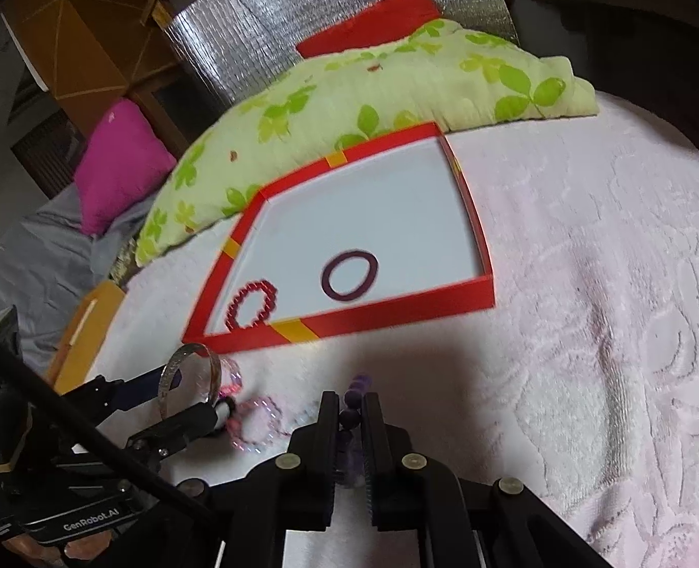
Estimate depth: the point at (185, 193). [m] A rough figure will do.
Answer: 0.50 m
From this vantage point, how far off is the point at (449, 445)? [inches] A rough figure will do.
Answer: 6 in
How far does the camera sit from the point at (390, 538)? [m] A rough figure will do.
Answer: 0.12 m
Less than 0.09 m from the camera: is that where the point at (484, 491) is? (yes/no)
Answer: yes
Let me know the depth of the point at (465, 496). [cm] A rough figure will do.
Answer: 6 cm
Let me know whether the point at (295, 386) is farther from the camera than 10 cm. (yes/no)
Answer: yes
